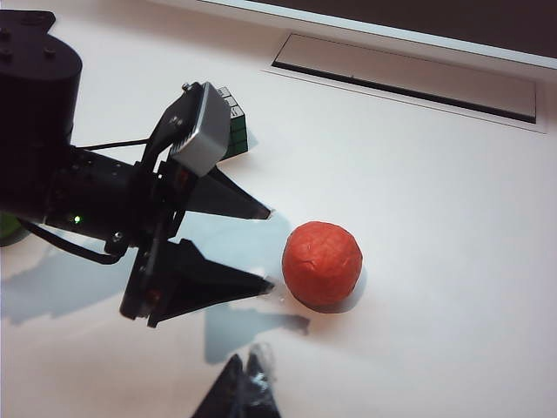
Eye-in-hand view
Does the end effector have to travel left to line up with the orange-red fruit?
(1) Yes
(2) No
-> (2) No
Along the gripper's pointing direction, how far is the fingertip plane from the orange-red fruit?
(1) 10 centimeters
(2) 19 centimeters
-> (2) 19 centimeters
